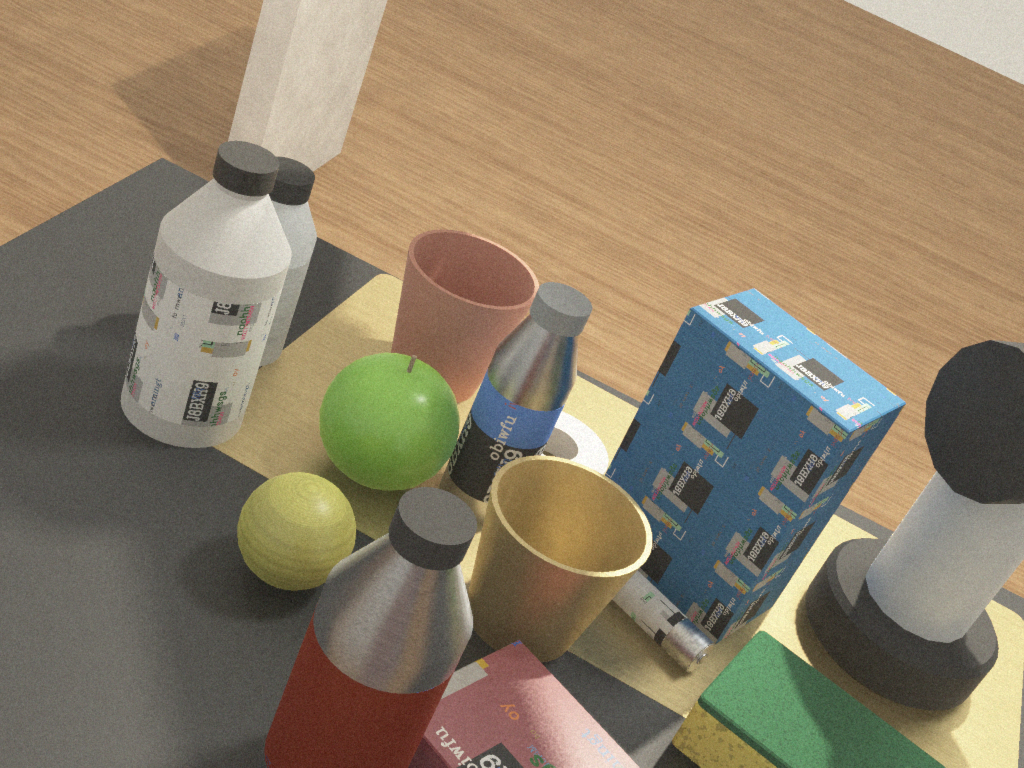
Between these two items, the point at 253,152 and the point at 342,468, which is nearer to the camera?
the point at 253,152

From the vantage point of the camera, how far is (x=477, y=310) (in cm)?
75.5

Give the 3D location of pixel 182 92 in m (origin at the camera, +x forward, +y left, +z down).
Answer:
(2.423, 0.611, -0.541)

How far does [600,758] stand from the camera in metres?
0.585

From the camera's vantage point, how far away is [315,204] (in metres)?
2.264

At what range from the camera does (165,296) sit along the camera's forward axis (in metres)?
0.648

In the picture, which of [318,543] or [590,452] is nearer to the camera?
[318,543]

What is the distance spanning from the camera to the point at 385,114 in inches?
104.55

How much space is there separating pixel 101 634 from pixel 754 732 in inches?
11.97

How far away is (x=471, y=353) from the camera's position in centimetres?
78.0

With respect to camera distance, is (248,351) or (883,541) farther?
(883,541)

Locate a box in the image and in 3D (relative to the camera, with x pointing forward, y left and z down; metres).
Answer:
[745, 456], at (0.675, -0.121, 0.037)

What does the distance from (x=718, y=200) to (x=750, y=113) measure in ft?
2.130

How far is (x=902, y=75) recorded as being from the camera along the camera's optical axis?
14.056ft

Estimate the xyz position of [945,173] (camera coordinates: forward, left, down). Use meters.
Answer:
(3.622, -1.202, -0.584)

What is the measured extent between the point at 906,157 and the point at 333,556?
3298mm

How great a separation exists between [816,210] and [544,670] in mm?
2601

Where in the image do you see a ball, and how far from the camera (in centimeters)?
(296, 530), 60.5 centimeters

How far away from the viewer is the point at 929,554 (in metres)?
0.708
